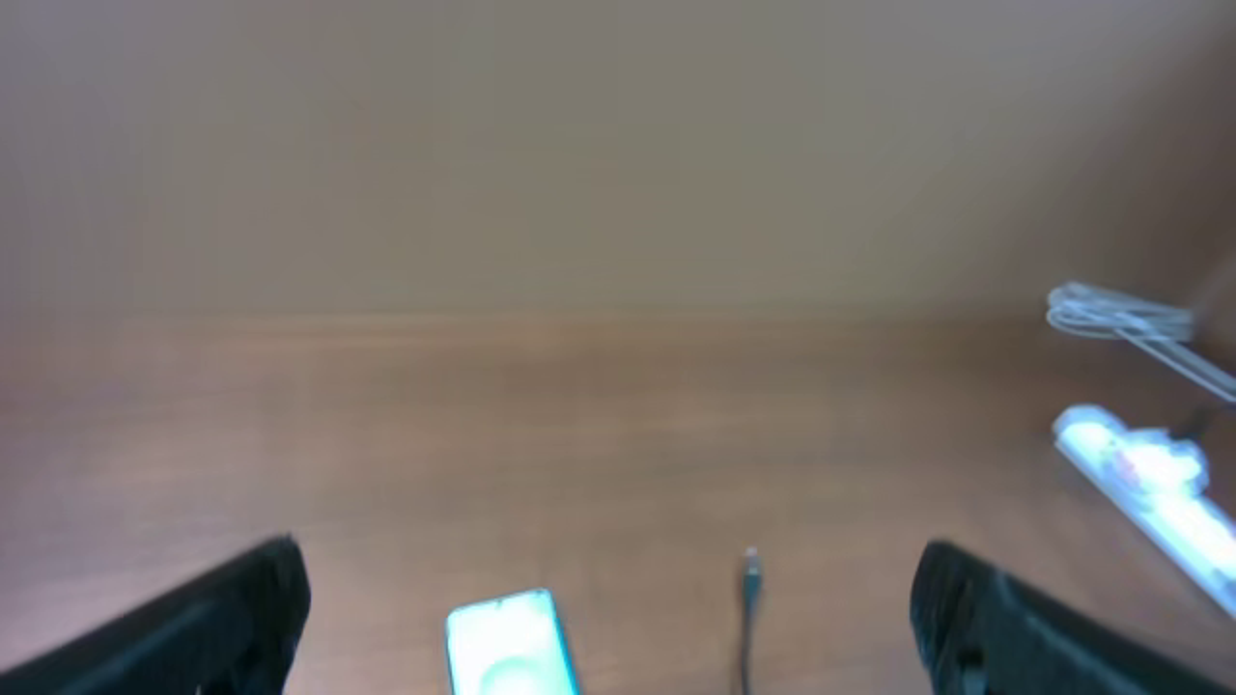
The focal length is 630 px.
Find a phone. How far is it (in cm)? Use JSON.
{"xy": [508, 657], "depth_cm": 37.8}
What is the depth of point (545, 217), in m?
0.595
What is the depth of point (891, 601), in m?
0.450
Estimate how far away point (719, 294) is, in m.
0.701
